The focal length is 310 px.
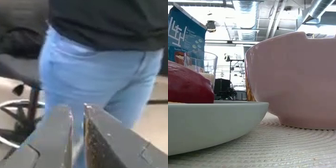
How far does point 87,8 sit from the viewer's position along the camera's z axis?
0.770m

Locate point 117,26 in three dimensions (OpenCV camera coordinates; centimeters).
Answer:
(8.3, -14.7, 79.7)

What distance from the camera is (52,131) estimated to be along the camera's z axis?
82mm

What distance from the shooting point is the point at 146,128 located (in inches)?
101.14

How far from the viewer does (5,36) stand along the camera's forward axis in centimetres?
185.2

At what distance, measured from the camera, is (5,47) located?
1873 mm

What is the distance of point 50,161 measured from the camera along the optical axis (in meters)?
0.067

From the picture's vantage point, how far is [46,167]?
0.212 feet

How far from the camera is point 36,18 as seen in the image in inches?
73.75

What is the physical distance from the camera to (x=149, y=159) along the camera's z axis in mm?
71
